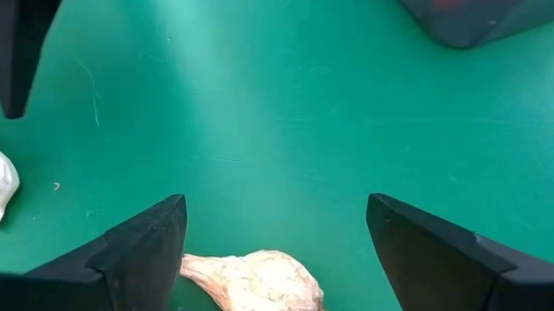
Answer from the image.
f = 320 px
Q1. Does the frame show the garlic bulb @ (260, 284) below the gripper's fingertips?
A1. yes

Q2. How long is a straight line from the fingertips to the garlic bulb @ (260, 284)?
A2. 46 mm

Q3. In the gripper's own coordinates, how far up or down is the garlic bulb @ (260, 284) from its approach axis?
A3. 44 mm down

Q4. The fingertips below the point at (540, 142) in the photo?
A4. yes

